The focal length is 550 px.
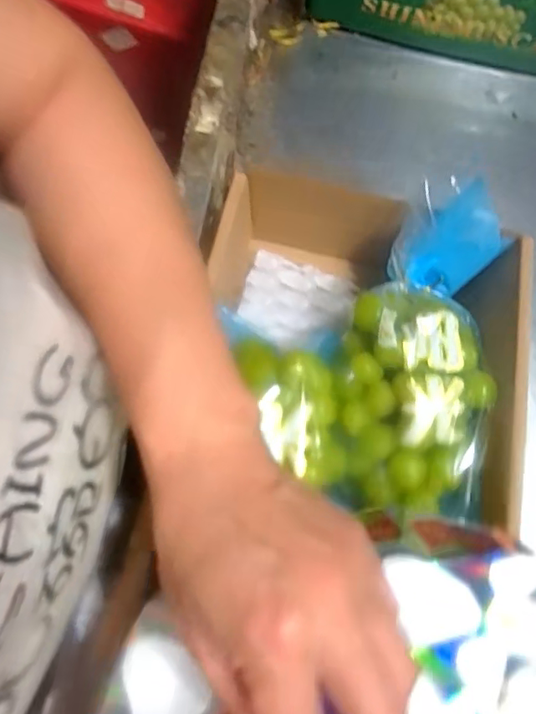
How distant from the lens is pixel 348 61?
0.61 meters

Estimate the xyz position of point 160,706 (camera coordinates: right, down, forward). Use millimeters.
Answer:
(-45, 147, 260)

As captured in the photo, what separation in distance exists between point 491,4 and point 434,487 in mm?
489

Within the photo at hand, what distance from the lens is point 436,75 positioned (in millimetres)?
606

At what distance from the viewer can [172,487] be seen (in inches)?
8.72

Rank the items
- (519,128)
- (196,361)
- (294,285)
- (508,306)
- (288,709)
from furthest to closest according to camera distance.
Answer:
(519,128), (294,285), (508,306), (196,361), (288,709)

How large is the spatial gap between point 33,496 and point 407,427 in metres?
0.25

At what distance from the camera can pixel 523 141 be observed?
58.6cm

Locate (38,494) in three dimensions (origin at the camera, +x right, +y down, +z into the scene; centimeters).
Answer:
(-9.1, 5.3, 23.5)

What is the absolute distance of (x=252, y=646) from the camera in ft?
0.62

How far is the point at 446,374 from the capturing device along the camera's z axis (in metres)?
0.39

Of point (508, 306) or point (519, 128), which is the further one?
point (519, 128)

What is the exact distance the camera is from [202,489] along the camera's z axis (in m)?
0.22

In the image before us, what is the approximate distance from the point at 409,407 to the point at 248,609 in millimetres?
235

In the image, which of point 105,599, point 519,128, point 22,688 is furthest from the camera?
point 519,128

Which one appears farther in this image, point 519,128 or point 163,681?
point 519,128

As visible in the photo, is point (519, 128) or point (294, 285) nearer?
point (294, 285)

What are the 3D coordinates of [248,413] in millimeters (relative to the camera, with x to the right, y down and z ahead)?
(-7, 22, 239)

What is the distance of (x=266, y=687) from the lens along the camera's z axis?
7.45 inches

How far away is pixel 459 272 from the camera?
1.457 ft

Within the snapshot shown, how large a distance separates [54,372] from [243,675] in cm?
13.1

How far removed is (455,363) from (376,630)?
23.5 cm

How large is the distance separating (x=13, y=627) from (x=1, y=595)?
0.073 feet
